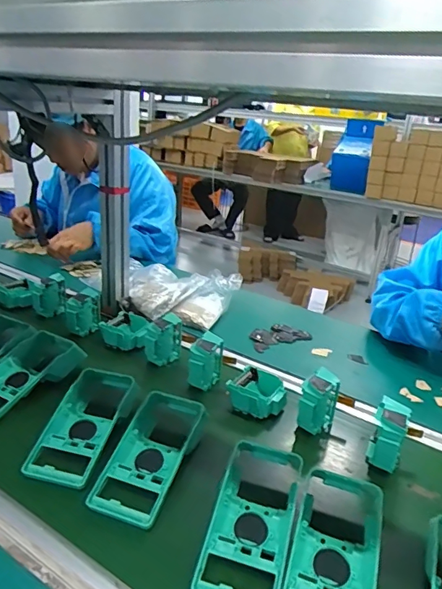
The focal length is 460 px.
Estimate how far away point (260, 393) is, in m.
0.690
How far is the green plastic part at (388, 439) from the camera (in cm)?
61.1
